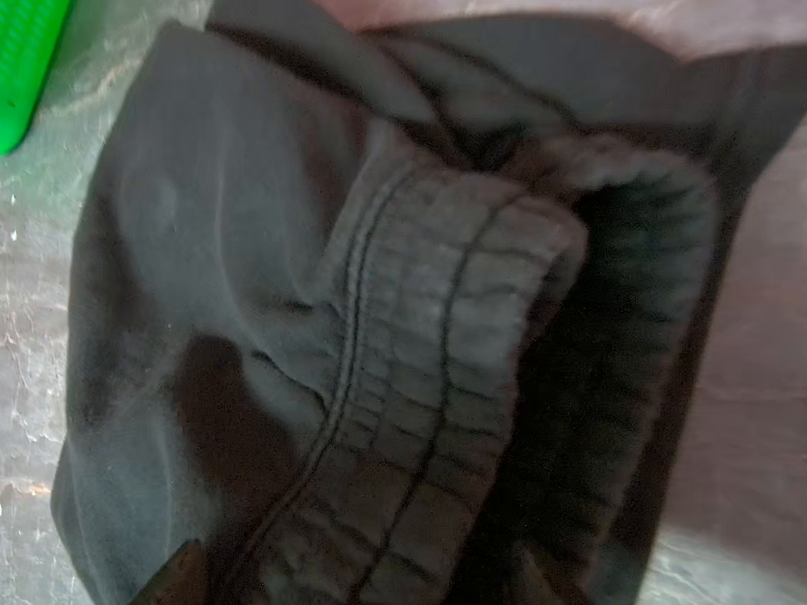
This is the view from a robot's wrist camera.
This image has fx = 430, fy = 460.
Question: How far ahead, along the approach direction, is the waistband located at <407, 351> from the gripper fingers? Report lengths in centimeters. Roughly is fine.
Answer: 2

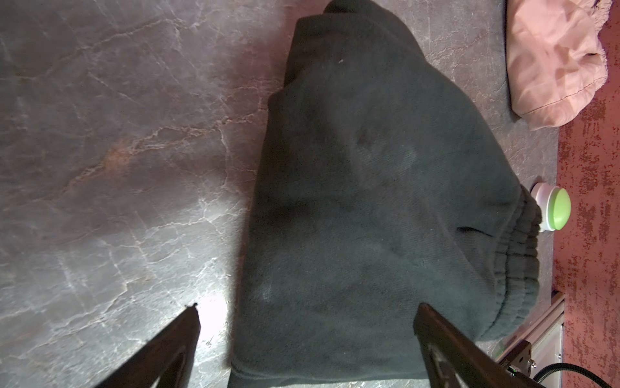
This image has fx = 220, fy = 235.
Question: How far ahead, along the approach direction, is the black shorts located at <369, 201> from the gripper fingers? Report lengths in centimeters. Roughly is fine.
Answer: 5

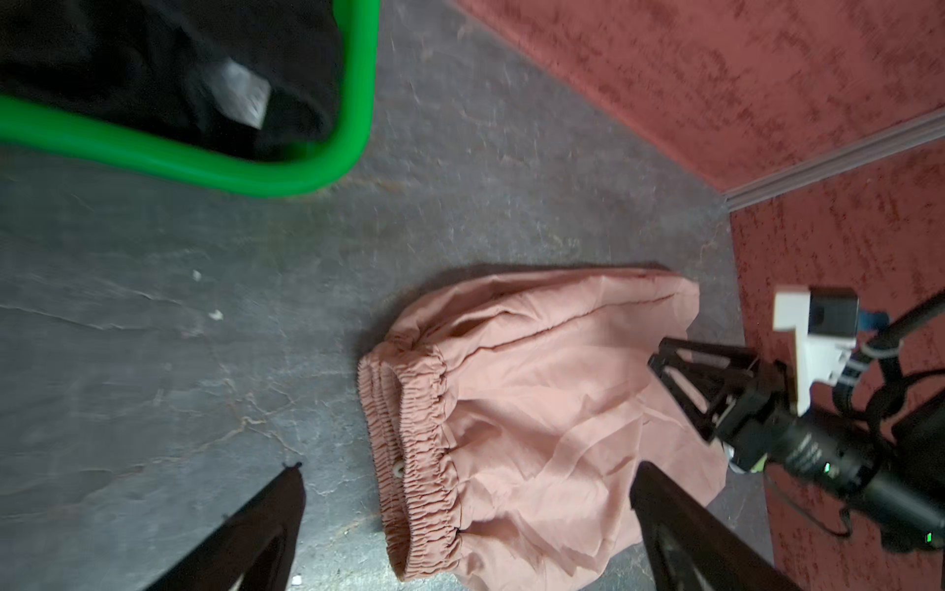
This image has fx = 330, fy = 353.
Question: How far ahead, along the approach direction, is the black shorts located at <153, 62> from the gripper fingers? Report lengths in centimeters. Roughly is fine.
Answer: 15

